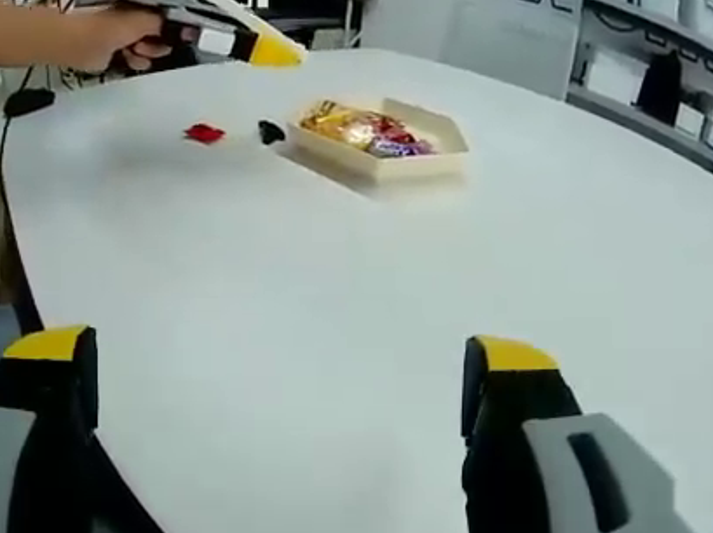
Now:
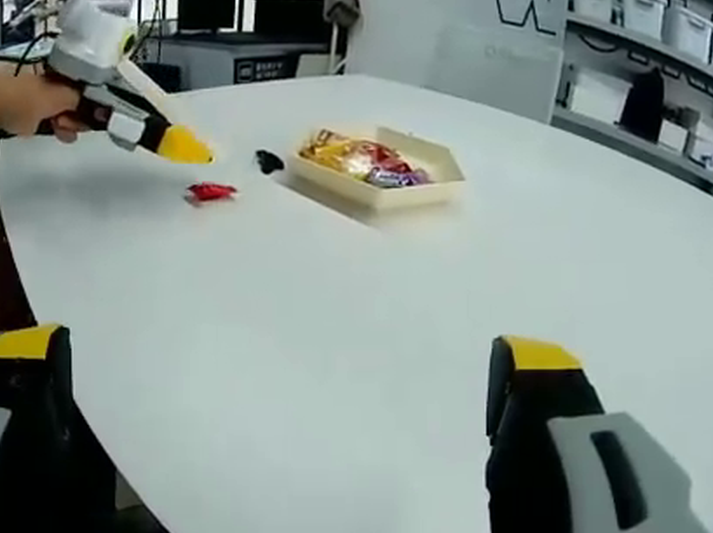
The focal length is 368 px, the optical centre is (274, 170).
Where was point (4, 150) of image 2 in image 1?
[13, 129]
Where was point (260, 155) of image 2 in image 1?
[262, 126]
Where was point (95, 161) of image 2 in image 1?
[100, 135]
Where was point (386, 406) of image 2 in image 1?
[370, 380]
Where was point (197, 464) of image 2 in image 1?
[175, 428]
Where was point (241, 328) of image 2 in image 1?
[230, 295]
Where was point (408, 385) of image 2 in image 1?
[395, 359]
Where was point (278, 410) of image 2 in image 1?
[259, 378]
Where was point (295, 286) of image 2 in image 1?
[288, 255]
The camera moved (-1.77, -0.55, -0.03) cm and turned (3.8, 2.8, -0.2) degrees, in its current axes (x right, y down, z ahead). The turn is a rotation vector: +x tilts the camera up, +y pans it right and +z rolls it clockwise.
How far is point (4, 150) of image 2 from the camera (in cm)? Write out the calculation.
In image 1: (13, 129)
Lens distortion: too large to triangulate
Depth by eye ≈ 43.8 cm
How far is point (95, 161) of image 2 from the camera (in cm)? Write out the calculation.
In image 1: (100, 135)
Lens distortion: too large to triangulate
Depth by eye ≈ 42.6 cm
